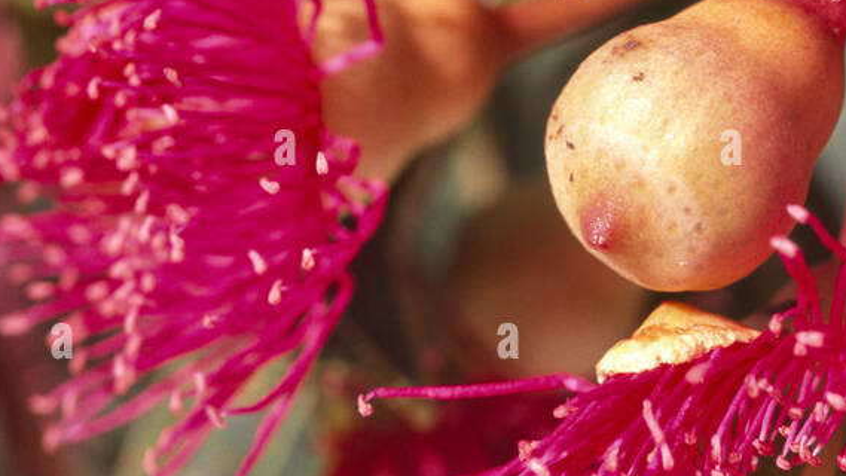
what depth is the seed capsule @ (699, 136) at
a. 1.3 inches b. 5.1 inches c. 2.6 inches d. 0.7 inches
b. 5.1 inches
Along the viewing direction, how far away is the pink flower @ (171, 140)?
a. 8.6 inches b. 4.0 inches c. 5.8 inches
c. 5.8 inches
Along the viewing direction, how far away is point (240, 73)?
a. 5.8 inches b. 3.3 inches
a. 5.8 inches
